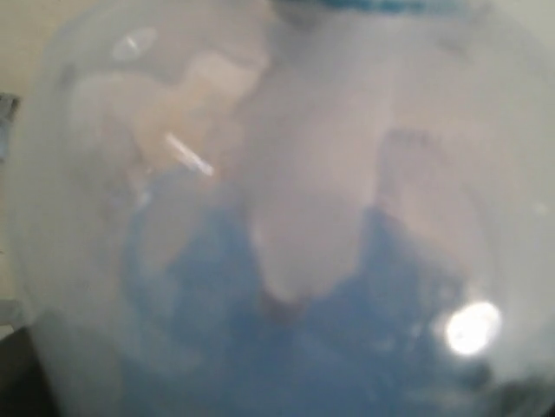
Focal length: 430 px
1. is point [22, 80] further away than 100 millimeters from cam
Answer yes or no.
Yes
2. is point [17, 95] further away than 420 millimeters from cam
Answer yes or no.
No
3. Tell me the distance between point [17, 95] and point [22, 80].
That's roughly 16 millimeters.
